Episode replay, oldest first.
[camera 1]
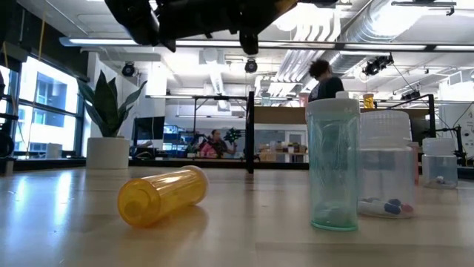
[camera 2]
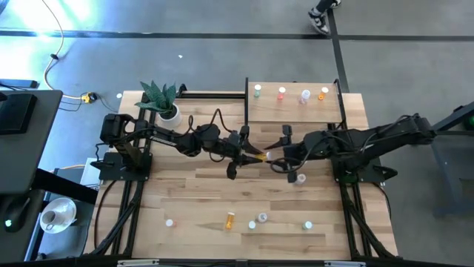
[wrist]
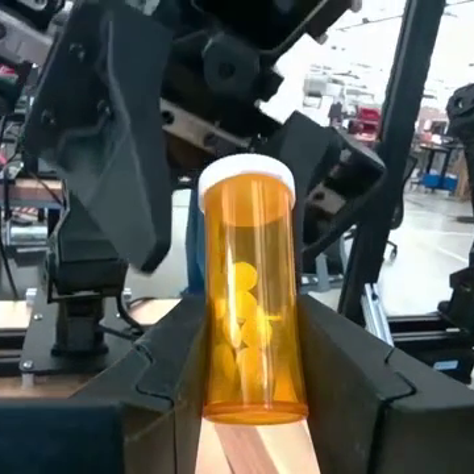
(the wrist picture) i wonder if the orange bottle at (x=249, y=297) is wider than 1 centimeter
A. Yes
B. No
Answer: A.
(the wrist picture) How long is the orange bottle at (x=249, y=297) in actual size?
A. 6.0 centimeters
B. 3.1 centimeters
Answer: A.
